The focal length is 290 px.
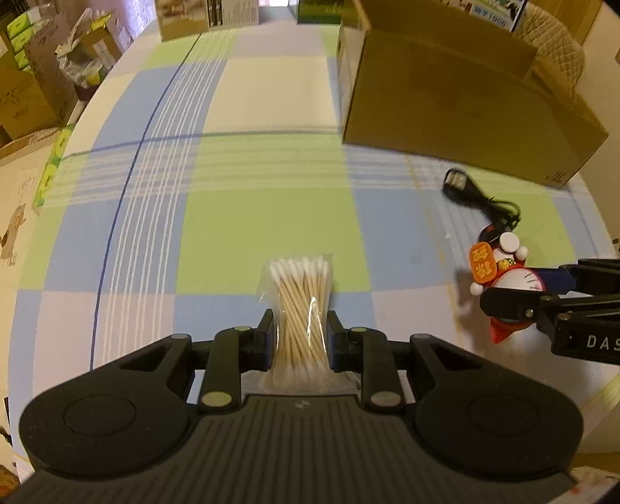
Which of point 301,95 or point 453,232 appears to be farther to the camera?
point 301,95

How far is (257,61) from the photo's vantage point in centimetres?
34.8

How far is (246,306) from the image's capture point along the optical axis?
0.201 meters

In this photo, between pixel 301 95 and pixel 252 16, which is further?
pixel 252 16

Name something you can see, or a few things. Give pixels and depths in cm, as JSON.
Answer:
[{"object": "checked table", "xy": [240, 233], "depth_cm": 22.8}]

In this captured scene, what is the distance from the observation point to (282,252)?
222 millimetres

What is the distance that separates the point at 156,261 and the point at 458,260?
255mm

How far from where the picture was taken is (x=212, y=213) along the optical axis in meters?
0.234

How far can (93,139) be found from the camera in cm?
27.0

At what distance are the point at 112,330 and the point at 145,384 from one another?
6.50 inches

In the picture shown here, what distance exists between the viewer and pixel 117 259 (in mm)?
209

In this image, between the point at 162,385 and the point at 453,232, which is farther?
the point at 453,232

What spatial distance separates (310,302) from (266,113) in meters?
0.236

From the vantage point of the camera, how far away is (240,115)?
29.2cm

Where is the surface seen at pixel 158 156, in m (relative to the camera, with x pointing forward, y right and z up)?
(0.261, -0.148, 0.093)

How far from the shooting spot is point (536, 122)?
0.660 feet

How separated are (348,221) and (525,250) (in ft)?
0.478

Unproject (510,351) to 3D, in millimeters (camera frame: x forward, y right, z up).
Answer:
(192, 182, -92)
